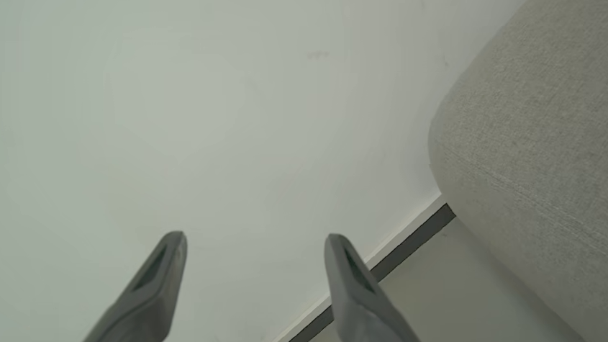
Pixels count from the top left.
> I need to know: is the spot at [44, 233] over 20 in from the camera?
Yes
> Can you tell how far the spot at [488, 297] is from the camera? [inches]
Roughly 23.5 in
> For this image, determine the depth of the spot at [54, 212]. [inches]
Roughly 25.0 in
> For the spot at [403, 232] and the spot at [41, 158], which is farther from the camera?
The spot at [403, 232]
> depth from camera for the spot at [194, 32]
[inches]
Roughly 22.6 in
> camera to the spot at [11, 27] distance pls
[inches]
Roughly 20.7 in
